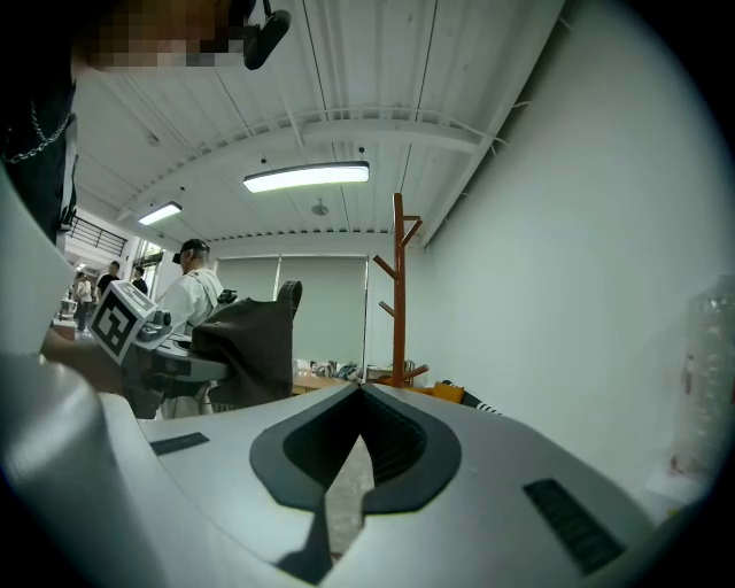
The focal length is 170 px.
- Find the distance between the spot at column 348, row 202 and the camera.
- approximately 211.0 cm
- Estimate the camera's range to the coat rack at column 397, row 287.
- approximately 48.8 cm
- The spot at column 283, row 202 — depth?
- approximately 203.6 cm
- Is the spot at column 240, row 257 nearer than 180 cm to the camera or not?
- no
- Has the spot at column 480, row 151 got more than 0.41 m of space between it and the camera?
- yes
